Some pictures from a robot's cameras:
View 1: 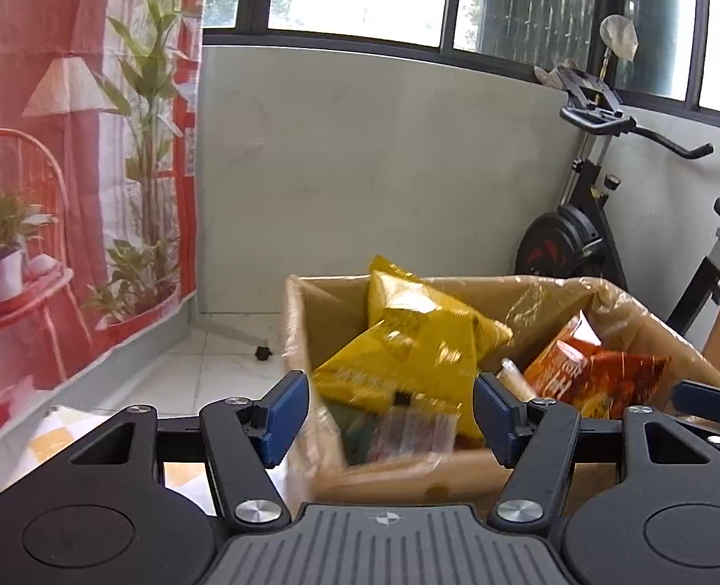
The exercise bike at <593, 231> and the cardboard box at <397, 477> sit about 4.4 feet from each other.
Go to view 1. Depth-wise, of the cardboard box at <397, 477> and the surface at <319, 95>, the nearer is the cardboard box at <397, 477>.
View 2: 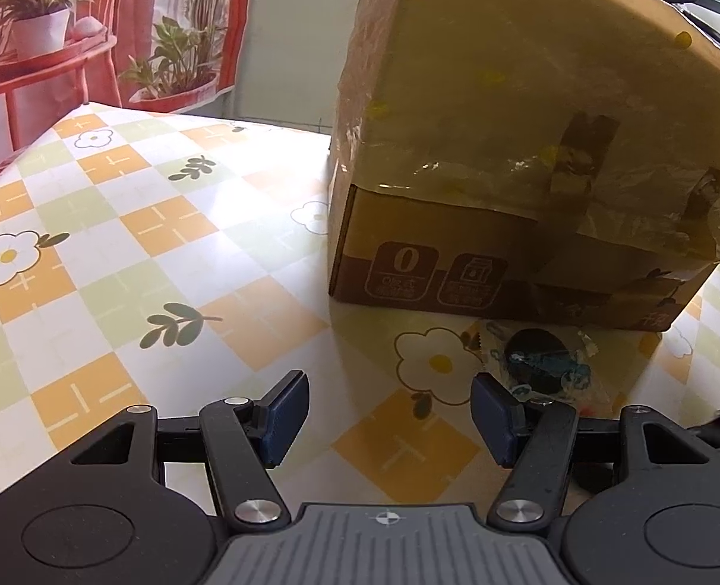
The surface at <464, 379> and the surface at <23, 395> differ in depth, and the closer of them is the surface at <23, 395>.
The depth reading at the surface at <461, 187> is 0.7 feet.
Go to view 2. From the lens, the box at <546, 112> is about 0.6 feet away.
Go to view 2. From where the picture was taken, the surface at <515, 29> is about 0.5 feet away.
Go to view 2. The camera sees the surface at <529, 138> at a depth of 0.6 feet.
